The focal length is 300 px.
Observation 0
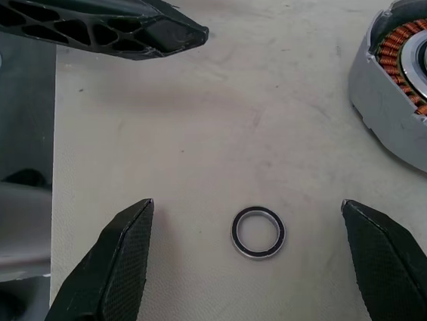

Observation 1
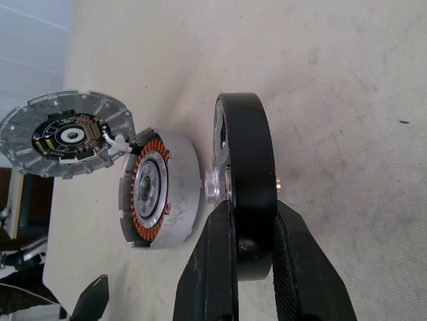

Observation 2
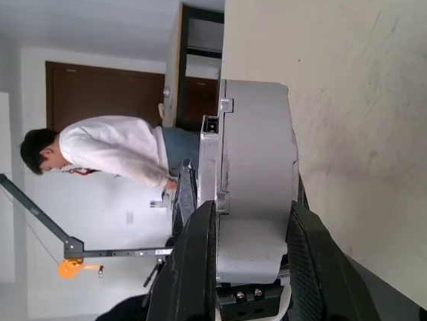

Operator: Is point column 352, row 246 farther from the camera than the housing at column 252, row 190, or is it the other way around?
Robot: Point column 352, row 246.
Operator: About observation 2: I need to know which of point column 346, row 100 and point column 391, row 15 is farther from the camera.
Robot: Point column 346, row 100.
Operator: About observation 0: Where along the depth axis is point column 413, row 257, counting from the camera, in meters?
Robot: 0.070 m.
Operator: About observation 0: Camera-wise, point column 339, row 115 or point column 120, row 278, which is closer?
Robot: Point column 120, row 278.
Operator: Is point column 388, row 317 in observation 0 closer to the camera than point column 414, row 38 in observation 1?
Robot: Yes.
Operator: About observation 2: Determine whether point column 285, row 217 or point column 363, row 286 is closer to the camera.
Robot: Point column 363, row 286.
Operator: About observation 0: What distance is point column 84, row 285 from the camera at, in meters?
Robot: 0.064 m.
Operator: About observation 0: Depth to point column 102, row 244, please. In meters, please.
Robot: 0.074 m.
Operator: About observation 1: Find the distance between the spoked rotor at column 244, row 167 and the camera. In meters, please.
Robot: 0.086 m.
